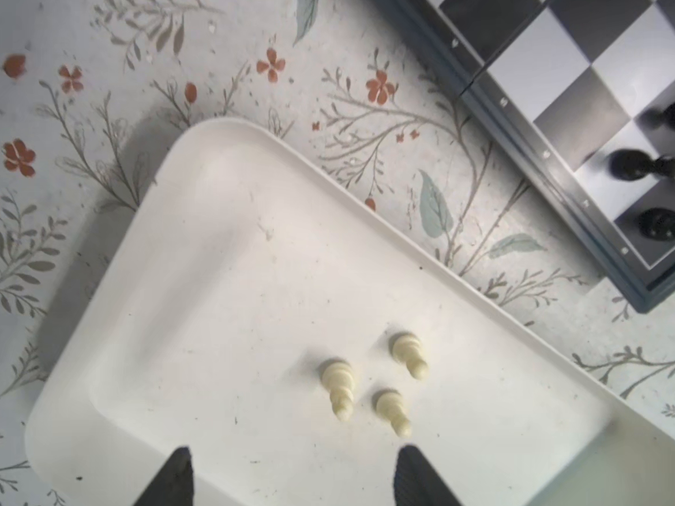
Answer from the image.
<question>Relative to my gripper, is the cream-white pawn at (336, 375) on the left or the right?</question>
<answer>right</answer>
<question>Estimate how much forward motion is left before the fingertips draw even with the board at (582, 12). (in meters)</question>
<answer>0.104</answer>
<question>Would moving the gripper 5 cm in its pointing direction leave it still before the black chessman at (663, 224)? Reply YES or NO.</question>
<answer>YES</answer>
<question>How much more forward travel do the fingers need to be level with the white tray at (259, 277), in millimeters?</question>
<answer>107</answer>
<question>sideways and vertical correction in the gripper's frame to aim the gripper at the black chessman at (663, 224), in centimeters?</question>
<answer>right by 15.2; up by 2.5</answer>
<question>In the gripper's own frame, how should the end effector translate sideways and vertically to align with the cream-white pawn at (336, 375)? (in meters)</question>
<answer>right by 0.024; down by 0.055</answer>
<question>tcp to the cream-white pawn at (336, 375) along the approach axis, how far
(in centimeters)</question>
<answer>8.8</answer>
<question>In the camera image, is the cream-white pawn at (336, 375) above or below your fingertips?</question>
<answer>above</answer>
